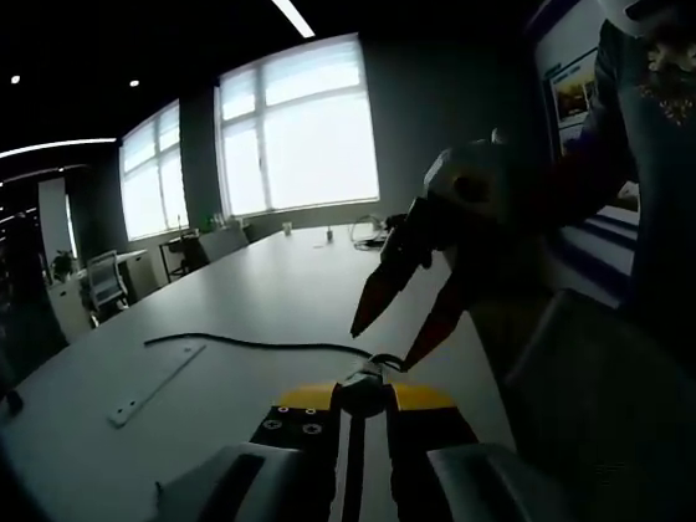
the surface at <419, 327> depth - 504mm
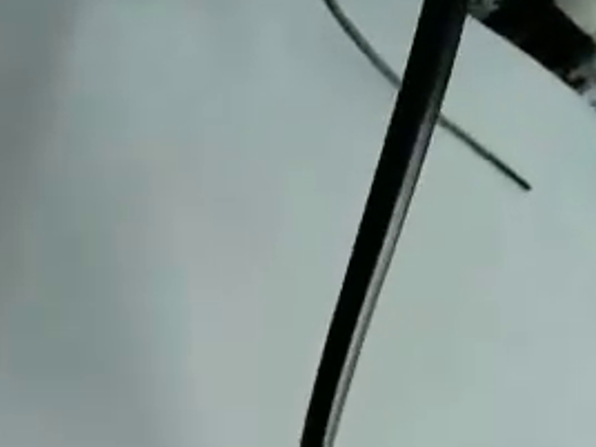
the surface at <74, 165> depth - 177mm
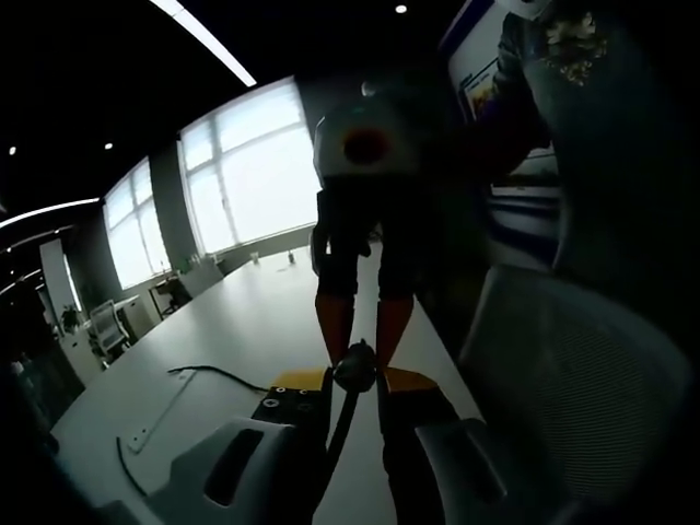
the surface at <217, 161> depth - 2360mm
